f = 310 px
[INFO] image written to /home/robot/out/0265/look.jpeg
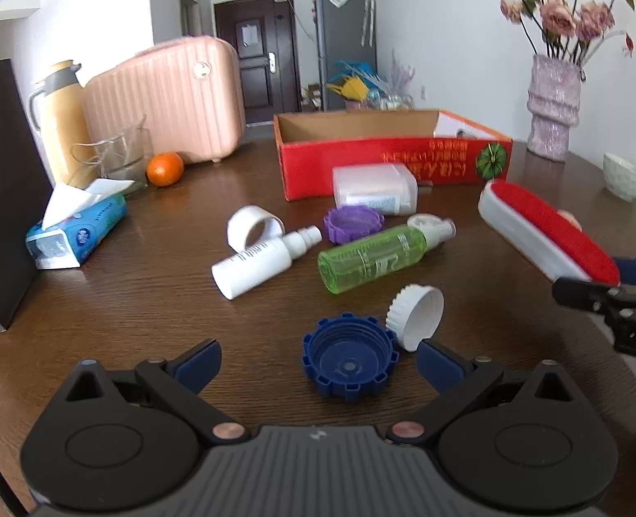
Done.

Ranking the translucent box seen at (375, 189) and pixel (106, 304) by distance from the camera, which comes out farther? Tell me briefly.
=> My answer is the translucent box seen at (375, 189).
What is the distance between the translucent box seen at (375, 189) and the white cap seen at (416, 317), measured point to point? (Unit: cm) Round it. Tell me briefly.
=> roughly 16 cm
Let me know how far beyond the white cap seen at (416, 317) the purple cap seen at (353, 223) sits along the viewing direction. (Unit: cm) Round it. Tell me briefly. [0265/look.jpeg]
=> 10 cm behind.
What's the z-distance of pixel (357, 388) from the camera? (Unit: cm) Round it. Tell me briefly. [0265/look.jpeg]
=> The camera is 15 cm from pixel (357, 388).
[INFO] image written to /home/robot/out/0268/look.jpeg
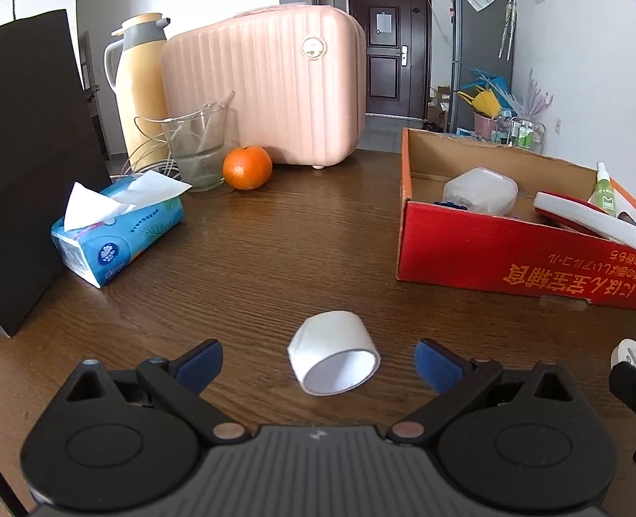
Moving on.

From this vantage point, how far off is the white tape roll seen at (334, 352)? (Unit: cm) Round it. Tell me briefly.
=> 14 cm from the camera.
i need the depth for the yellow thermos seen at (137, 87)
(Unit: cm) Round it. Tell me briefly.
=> 41 cm or so.
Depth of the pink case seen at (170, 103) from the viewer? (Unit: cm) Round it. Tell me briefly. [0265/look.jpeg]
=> Its depth is about 43 cm.
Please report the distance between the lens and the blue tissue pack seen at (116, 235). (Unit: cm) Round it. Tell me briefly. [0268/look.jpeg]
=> The depth is 24 cm.
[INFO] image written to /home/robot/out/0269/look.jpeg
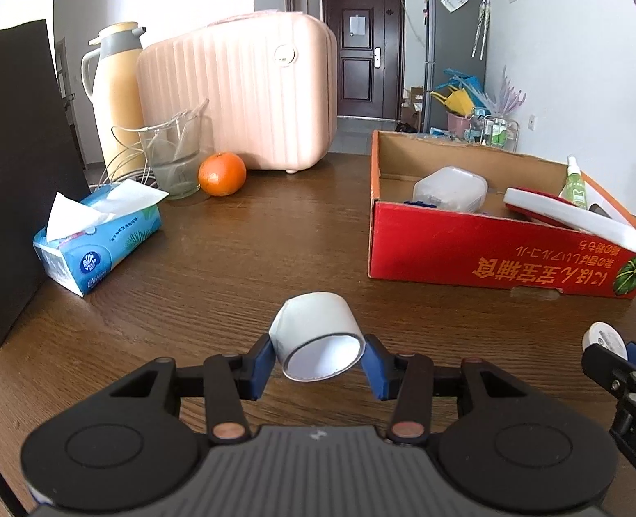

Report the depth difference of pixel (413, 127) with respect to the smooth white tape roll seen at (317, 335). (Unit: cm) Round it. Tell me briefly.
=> Estimated 317 cm.
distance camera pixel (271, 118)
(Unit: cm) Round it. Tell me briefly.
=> It's roughly 38 cm from the lens.
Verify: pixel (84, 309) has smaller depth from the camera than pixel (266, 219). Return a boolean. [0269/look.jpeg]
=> true
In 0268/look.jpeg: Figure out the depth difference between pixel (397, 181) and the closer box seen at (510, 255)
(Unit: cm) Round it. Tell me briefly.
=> 20 cm farther.
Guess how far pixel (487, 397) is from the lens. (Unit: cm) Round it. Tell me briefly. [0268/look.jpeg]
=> About 8 cm from the camera.
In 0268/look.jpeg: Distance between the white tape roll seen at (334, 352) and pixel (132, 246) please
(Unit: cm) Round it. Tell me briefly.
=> Around 23 cm, point to point.
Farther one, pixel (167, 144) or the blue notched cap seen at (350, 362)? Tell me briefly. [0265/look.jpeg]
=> Probably pixel (167, 144).
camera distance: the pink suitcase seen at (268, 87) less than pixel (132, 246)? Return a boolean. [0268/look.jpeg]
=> false
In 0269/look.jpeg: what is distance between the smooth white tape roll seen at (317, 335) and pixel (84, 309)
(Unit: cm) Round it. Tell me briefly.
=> Around 24 cm, point to point.
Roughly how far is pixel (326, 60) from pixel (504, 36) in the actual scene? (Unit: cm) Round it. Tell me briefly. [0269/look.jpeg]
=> About 231 cm.
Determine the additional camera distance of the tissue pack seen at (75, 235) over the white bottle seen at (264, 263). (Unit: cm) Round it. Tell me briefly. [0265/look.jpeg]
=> The tissue pack seen at (75, 235) is 4 cm farther back.
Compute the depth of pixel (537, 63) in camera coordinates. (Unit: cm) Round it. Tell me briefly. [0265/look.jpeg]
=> Estimated at 44 cm.
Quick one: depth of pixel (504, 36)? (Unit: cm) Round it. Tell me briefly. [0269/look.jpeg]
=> Maybe 152 cm.
